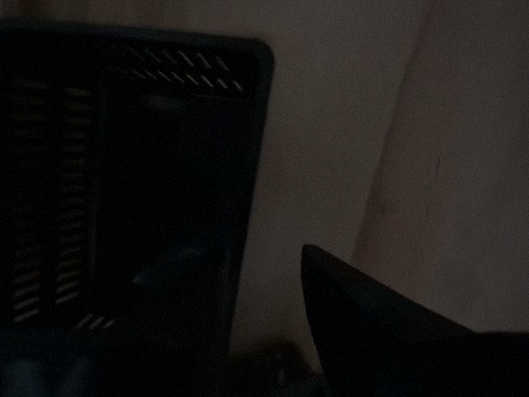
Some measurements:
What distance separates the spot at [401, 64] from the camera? 18.3 centimetres
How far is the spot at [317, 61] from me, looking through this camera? 17.9 centimetres
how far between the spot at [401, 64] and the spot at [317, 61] 4.1 centimetres
